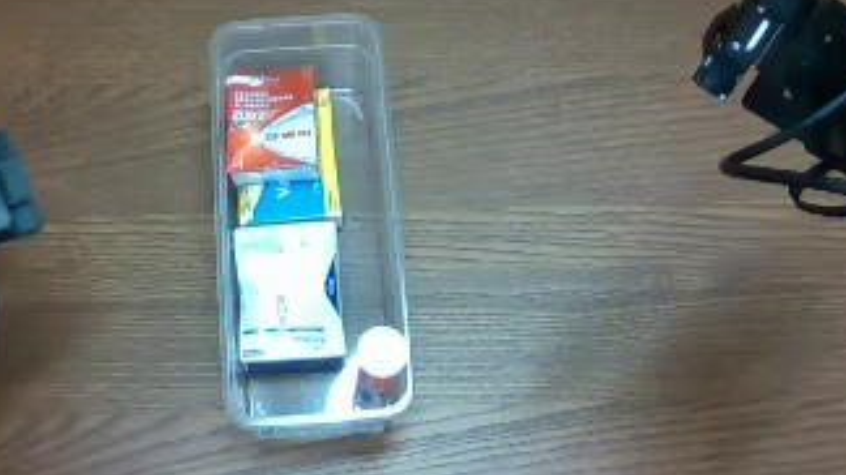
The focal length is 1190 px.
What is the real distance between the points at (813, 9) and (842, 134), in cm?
6.5
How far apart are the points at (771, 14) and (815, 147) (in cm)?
7.1
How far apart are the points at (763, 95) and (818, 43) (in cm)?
3.6
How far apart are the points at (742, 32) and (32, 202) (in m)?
0.408
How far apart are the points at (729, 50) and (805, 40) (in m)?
0.036
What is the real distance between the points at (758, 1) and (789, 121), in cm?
6.2
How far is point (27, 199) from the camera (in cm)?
70.7
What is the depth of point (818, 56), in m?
0.587
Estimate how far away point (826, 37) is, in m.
0.585
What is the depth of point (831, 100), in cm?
57.2
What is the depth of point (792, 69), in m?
0.588
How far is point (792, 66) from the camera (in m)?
0.587
